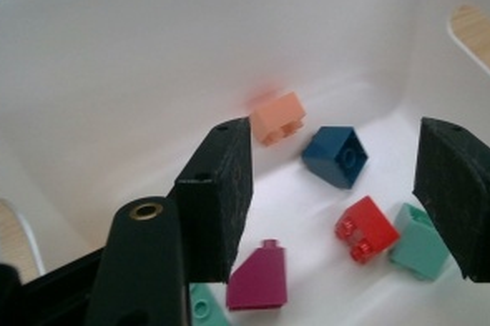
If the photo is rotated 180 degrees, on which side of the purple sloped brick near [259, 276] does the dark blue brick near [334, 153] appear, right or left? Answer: left
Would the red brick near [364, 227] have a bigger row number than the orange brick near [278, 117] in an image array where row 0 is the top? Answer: yes
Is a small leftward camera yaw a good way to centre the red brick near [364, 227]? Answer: no
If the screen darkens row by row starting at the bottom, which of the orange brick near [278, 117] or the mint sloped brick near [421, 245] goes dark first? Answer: the mint sloped brick
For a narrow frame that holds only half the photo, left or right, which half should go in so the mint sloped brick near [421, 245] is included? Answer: right
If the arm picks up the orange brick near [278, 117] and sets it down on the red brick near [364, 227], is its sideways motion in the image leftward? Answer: no
